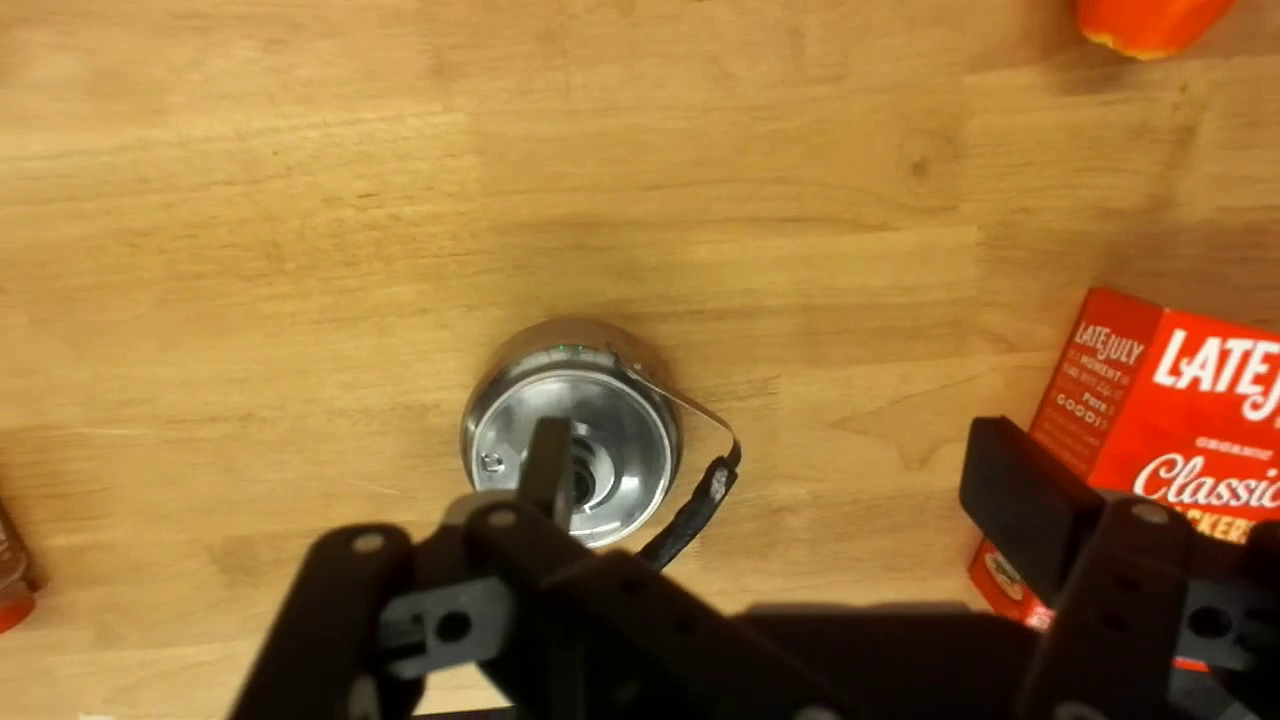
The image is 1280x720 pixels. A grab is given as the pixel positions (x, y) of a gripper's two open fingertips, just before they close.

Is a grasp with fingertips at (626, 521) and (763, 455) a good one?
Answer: No

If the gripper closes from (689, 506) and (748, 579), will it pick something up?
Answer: No

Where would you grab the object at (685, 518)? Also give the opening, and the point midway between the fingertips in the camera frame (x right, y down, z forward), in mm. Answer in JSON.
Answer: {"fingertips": [[661, 447], [725, 524]], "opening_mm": 56, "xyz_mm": [26, 63, 373]}

